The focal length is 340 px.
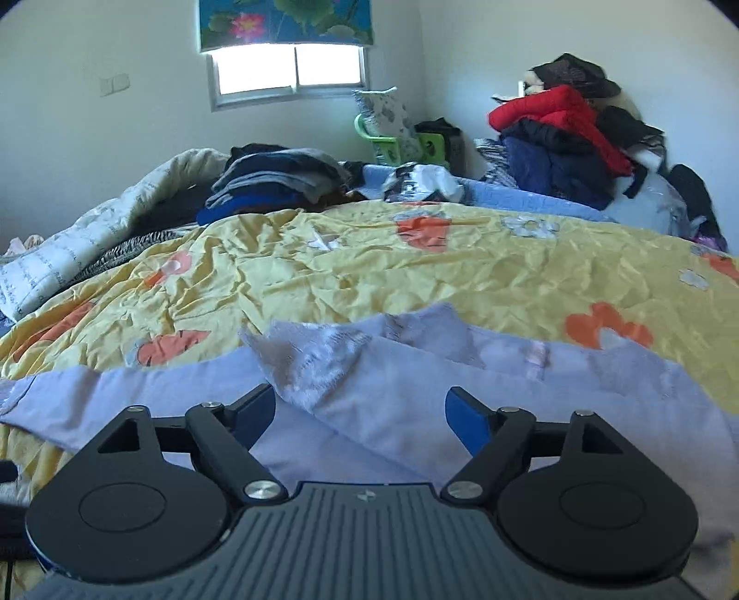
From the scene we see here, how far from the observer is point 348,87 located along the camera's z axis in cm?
199.2

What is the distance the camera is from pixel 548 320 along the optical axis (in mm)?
286

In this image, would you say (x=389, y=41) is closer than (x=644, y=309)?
No

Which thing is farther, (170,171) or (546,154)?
(546,154)

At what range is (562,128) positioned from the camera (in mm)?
1058

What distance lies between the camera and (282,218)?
22.93 inches

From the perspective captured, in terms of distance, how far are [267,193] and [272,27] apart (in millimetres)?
1778

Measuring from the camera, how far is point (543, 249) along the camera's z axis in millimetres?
425

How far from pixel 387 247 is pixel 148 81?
74.12 inches

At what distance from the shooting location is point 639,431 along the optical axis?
6.55 inches

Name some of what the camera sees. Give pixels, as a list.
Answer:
- folded-back lace cuff [314, 355]

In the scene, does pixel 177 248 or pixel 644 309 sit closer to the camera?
pixel 644 309

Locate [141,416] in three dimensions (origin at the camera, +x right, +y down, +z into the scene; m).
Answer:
(-0.061, 0.029, 0.076)

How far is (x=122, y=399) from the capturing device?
0.235m

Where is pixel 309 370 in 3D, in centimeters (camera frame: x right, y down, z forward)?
(-4.1, 4.6, 25.0)

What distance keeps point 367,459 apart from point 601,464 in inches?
5.96

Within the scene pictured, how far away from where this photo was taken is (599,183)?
1100 mm

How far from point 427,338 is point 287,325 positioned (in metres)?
0.122
